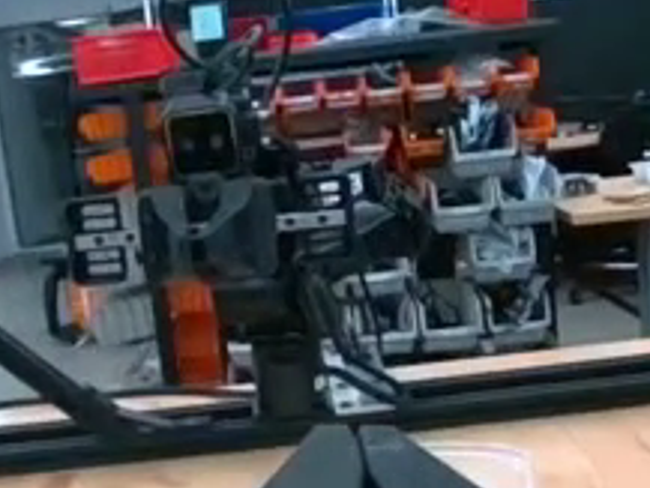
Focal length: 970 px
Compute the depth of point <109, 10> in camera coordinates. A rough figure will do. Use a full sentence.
Measured from the camera, point <109, 10> is 204 in away.
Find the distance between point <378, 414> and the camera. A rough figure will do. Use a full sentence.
Point <378, 414> is at a depth of 30 in.
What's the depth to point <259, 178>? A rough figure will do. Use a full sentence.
Point <259, 178> is at a depth of 26 in.
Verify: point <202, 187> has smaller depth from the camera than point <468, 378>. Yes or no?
Yes.
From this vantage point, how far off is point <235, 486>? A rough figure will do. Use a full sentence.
Point <235, 486> has a depth from the camera of 27 in.
